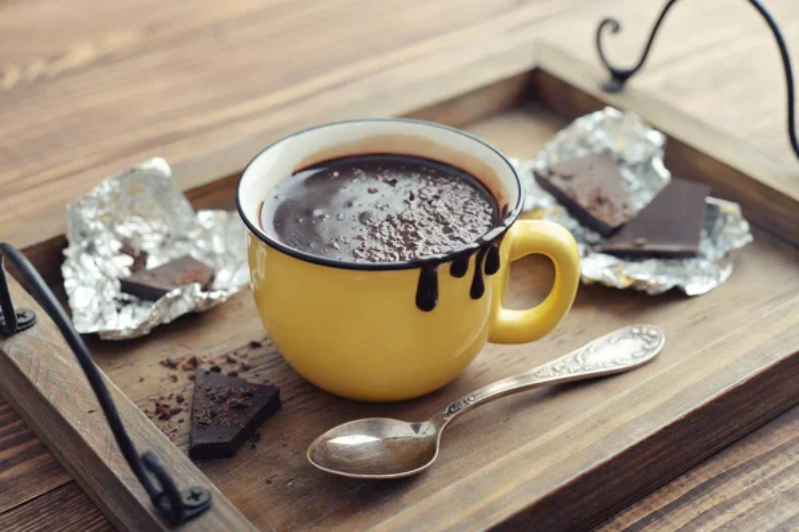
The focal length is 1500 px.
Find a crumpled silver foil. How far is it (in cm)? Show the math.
Pixel: (642, 190)
Edges: (554, 137), (719, 283)
Size in the image = sqrt((719 - 554)^2 + (283 - 137)^2) = 220 px
Actual size: about 8.8 cm
Depth = focal length * actual size / size in the image = 1500 * 8.8 / 220 = 60.0 cm
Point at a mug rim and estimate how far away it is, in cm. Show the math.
Pixel: (385, 265)
Edges: (239, 212), (524, 201)
Size in the image = sqrt((524 - 239)^2 + (212 - 201)^2) = 285 px
Actual size: about 9.0 cm
Depth = focal length * actual size / size in the image = 1500 * 9.0 / 285 = 47.4 cm
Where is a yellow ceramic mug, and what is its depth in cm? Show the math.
Pixel: (397, 298)
Edges: (251, 269), (578, 279)
Size in the image = sqrt((578 - 251)^2 + (279 - 269)^2) = 327 px
Actual size: about 10.6 cm
Depth = focal length * actual size / size in the image = 1500 * 10.6 / 327 = 48.6 cm
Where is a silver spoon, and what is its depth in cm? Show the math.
Pixel: (425, 436)
Edges: (316, 466), (662, 333)
Size in the image = sqrt((662 - 316)^2 + (466 - 333)^2) = 371 px
Actual size: about 12.0 cm
Depth = focal length * actual size / size in the image = 1500 * 12.0 / 371 = 48.5 cm
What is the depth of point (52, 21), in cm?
77.0
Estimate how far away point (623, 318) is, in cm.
55.0
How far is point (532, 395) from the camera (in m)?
0.51
